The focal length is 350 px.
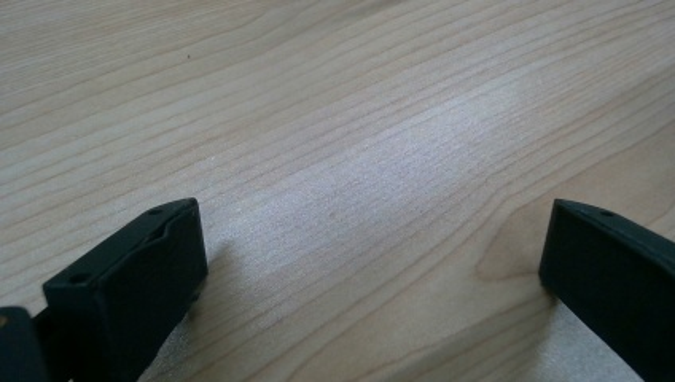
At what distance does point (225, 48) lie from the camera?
0.445 ft

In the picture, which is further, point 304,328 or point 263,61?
point 263,61

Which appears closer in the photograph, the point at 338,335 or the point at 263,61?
the point at 338,335

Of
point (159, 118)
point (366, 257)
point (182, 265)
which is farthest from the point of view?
point (159, 118)

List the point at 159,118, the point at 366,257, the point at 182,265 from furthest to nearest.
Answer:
the point at 159,118
the point at 366,257
the point at 182,265

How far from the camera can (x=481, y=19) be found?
14.3 cm

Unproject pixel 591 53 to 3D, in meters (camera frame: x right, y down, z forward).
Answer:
(0.100, -0.054, 0.135)

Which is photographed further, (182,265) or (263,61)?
(263,61)

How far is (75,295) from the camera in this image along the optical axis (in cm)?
5.2

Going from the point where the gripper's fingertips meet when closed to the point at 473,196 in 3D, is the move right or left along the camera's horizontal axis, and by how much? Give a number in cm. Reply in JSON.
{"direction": "right", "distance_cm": 3.3}

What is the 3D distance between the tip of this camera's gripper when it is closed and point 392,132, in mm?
29

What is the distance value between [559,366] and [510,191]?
0.162ft

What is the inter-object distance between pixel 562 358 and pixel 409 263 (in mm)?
45

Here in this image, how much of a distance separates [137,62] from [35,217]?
0.066 metres

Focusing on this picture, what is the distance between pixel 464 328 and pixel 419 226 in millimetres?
30

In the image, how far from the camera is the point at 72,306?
5.3 cm

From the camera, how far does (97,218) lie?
4.11 inches

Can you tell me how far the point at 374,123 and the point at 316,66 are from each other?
0.112 feet

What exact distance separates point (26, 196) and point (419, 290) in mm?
123

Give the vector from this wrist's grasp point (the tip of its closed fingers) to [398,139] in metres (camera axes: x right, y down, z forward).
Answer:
(0.011, -0.025, 0.003)

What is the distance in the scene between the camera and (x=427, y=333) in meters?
0.090

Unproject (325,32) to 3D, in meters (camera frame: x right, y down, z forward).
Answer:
(-0.005, -0.064, 0.140)

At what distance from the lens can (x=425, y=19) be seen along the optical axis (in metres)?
0.143

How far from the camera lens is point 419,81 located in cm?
12.8

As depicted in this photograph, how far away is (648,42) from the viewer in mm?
137

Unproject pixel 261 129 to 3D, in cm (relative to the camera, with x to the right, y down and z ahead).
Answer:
(-2.6, -2.1, 11.8)

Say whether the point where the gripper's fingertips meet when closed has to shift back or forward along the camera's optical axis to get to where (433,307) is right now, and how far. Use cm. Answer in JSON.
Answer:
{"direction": "back", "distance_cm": 2.0}
